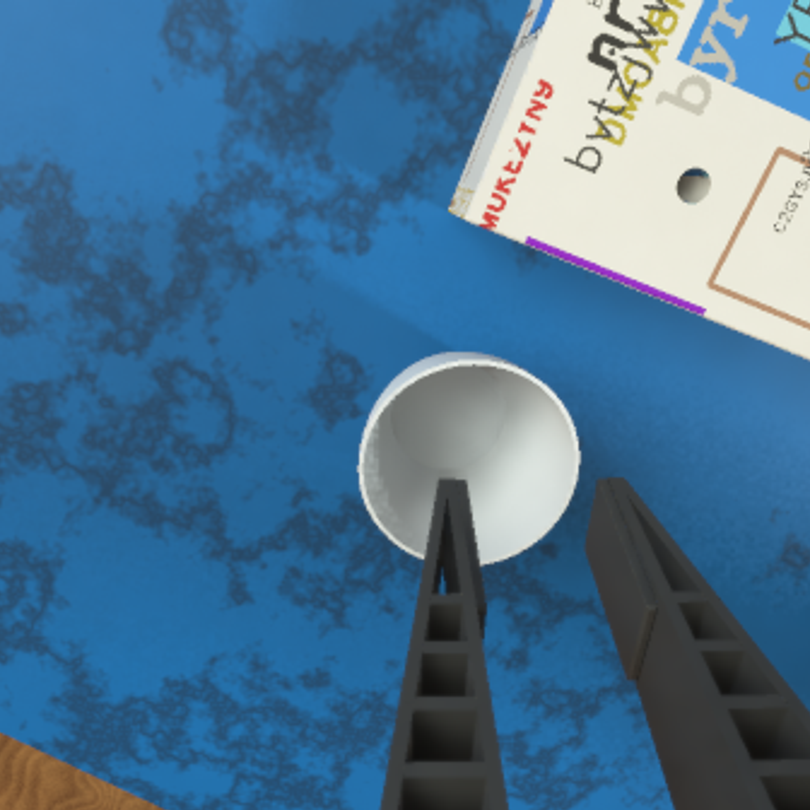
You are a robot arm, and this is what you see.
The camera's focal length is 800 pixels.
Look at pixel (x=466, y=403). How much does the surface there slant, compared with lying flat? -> 0°
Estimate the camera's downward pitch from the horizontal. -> 72°
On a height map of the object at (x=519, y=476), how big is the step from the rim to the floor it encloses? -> 3.8 centimeters
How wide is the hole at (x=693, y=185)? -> 0.8 centimeters
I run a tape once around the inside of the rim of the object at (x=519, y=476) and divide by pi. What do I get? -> 4.8 centimeters
